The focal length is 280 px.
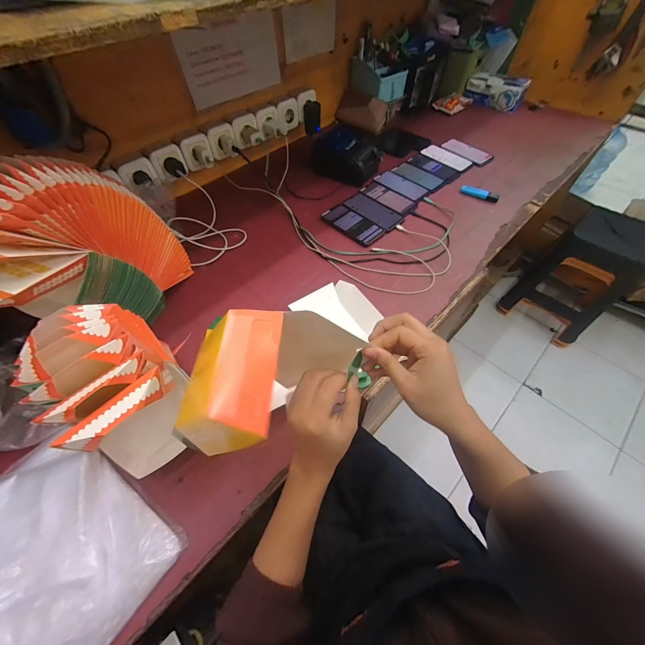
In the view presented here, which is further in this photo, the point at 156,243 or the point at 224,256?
the point at 224,256

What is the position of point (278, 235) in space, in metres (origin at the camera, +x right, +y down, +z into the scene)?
(-0.117, -0.233, 0.740)

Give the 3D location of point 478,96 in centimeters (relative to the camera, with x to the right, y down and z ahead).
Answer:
(65.4, -94.6, 116.4)

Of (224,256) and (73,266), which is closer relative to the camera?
(73,266)

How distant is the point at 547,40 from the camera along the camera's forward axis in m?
1.094

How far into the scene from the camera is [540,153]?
972mm

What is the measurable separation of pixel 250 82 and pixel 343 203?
47.6 cm

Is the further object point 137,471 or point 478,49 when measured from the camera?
point 478,49

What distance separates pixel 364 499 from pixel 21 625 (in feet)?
1.600

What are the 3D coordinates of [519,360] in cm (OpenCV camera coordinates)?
(105.8, 20.4, 149.5)

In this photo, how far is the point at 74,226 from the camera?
396 mm

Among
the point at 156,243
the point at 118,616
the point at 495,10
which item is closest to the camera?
the point at 118,616

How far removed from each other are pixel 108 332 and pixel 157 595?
0.354 m

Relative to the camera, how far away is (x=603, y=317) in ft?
5.022

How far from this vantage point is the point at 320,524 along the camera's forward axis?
500 millimetres

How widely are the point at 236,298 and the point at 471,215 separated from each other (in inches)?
26.08

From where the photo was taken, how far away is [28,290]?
356 mm

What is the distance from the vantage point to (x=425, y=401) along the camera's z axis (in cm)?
26.0

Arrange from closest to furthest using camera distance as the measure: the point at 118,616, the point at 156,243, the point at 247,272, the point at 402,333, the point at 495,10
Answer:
the point at 402,333, the point at 118,616, the point at 156,243, the point at 247,272, the point at 495,10

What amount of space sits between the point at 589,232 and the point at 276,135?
1277 mm

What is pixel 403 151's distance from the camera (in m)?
1.131

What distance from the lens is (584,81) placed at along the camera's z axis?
3.434ft

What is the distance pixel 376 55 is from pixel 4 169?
1156mm
